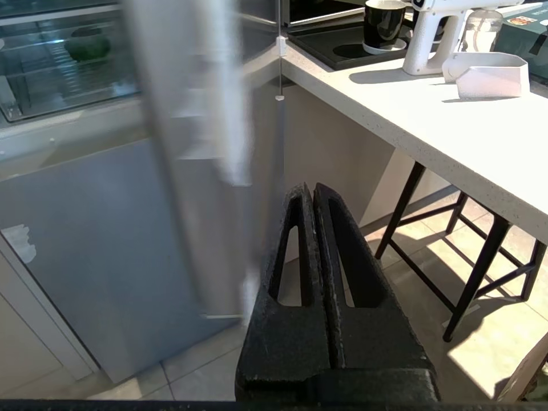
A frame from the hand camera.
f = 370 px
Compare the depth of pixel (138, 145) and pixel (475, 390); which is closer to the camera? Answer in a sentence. Out of pixel (138, 145) and pixel (475, 390), closest to the camera is pixel (138, 145).
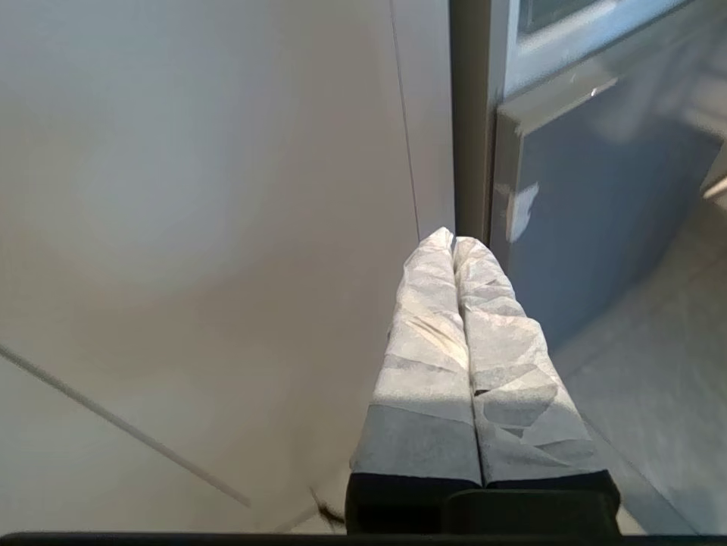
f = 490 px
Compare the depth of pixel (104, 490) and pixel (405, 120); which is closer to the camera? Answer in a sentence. Out of pixel (104, 490) and pixel (405, 120), closest to the camera is pixel (405, 120).
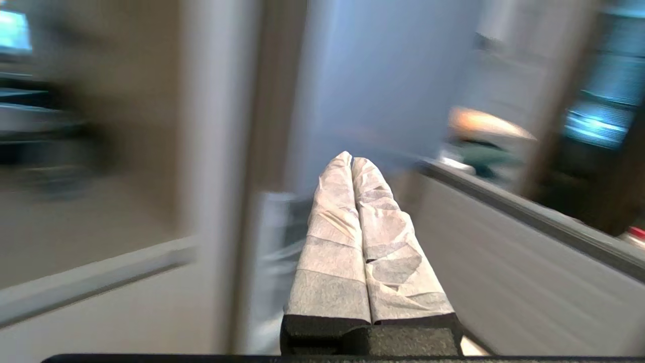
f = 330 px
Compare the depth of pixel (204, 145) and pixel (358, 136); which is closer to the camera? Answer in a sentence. Out of pixel (204, 145) and pixel (358, 136), closest to the camera is pixel (204, 145).
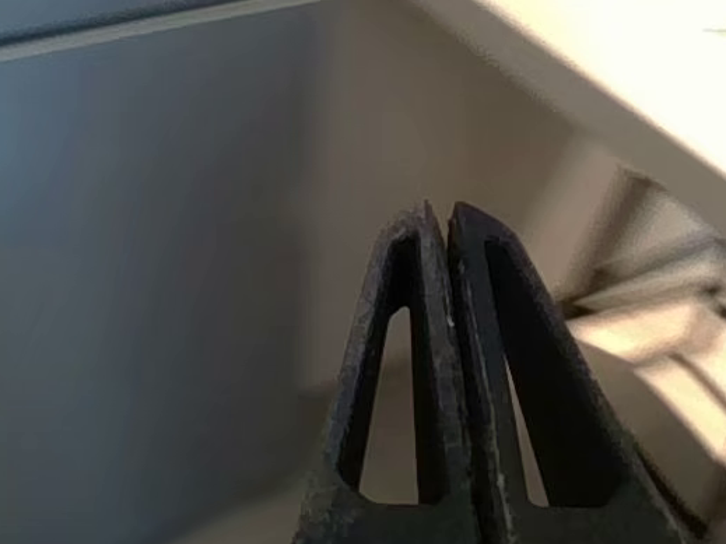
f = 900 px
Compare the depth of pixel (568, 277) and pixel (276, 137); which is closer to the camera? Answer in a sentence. Out of pixel (568, 277) and pixel (276, 137), closest to the camera is pixel (276, 137).
